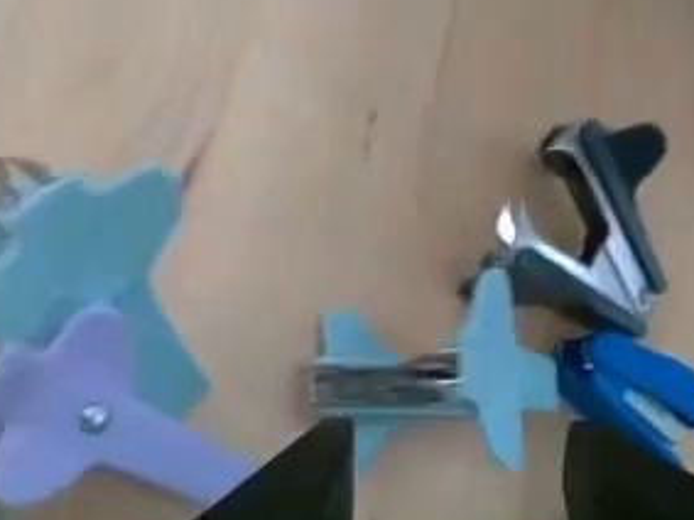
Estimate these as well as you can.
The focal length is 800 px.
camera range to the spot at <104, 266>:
12.6 cm
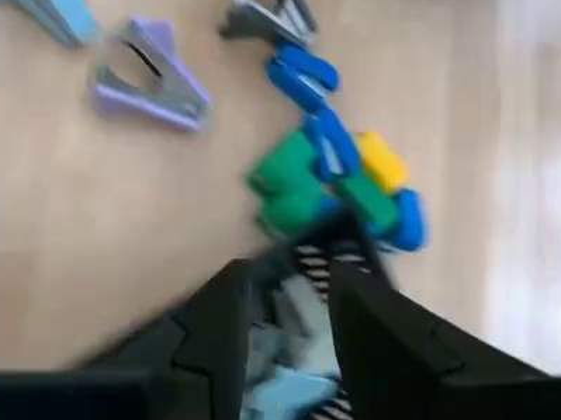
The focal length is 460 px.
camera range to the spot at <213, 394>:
6.1 cm
